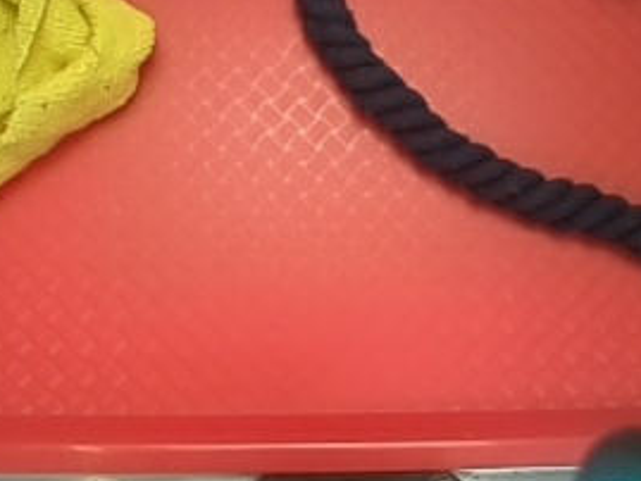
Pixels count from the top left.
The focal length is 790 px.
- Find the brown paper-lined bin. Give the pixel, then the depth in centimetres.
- I can't spot any brown paper-lined bin.
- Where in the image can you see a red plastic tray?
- (279,377)
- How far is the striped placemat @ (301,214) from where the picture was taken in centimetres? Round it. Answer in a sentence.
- I can't see the striped placemat here.
